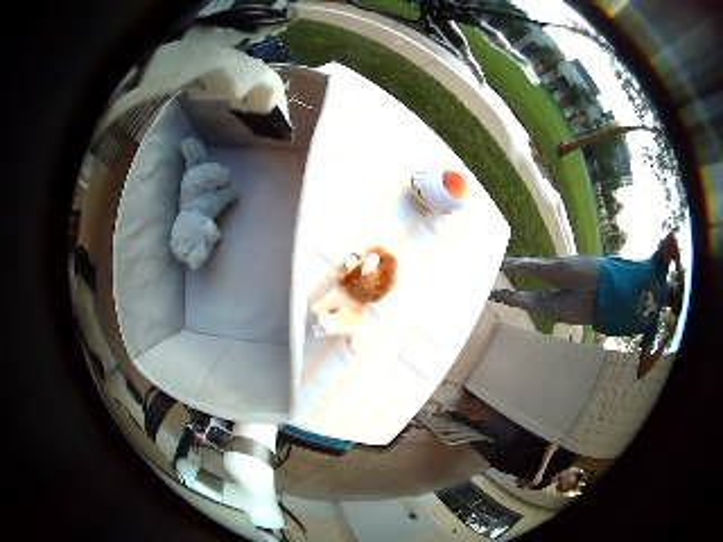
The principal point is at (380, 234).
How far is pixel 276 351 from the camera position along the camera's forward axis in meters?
0.200

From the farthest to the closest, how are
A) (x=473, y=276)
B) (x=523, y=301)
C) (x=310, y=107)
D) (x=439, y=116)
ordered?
(x=439, y=116) > (x=523, y=301) > (x=473, y=276) > (x=310, y=107)

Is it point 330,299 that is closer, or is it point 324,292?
point 330,299

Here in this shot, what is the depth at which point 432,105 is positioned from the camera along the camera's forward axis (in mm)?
1312

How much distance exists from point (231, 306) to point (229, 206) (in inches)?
6.13

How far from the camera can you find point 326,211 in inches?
10.71

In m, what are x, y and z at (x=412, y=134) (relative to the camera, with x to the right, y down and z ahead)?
(0.081, -0.268, 0.341)

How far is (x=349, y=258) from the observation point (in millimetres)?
272

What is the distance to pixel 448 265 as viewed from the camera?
1.147 feet

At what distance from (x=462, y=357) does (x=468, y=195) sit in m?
1.599

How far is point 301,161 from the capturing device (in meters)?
0.250

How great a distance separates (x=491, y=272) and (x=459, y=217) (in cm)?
17.9

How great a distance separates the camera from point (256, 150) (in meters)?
0.224

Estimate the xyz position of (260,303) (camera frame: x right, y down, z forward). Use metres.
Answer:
(-0.176, 0.081, 0.219)

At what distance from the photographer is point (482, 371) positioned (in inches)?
50.02

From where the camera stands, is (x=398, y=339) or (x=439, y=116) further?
(x=439, y=116)

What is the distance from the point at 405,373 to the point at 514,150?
2974 millimetres

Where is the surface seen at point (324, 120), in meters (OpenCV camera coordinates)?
(-0.044, -0.107, 0.115)

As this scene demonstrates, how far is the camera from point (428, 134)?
357 mm

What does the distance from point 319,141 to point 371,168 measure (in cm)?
20.2

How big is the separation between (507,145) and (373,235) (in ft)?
8.891

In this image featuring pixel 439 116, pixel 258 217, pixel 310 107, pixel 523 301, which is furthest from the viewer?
pixel 439 116
